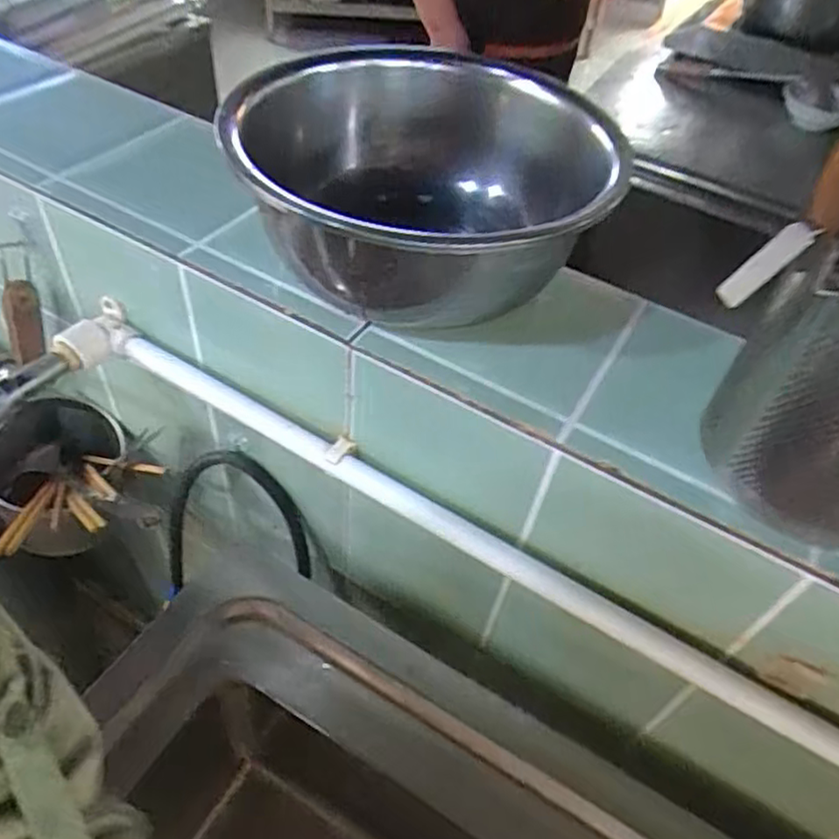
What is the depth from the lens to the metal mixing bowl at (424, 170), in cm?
48.7
